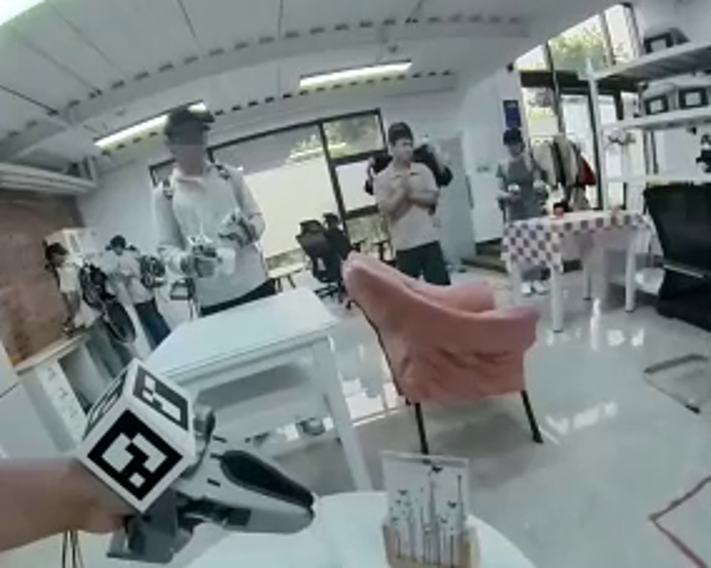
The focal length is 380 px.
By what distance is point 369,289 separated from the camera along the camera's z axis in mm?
1324

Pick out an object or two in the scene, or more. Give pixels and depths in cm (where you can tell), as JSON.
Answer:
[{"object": "table", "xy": [316, 561]}, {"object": "card stand", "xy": [431, 519], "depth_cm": 33.3}]

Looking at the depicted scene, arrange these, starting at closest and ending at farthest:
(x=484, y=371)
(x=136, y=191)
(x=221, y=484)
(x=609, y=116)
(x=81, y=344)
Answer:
(x=221, y=484) < (x=484, y=371) < (x=81, y=344) < (x=136, y=191) < (x=609, y=116)

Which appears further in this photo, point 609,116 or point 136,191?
point 609,116

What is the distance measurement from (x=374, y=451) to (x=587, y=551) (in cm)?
101.2

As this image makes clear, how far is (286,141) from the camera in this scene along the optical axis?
515.8cm

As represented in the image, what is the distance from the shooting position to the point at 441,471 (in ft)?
1.08

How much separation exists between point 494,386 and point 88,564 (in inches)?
78.34

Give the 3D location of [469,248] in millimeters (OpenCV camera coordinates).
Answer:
(1589, -531, 5371)

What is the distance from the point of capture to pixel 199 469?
0.867 feet

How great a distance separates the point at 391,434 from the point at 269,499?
5.189ft

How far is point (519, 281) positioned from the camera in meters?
2.81

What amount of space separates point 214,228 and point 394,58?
143.81 inches

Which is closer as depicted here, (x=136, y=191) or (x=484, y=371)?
(x=484, y=371)

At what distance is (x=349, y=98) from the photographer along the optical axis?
5.11m

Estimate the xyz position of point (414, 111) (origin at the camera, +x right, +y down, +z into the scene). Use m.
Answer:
(0.769, -2.368, 5.225)

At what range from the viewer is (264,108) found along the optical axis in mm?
5002

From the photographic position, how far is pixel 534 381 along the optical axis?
1.88 m
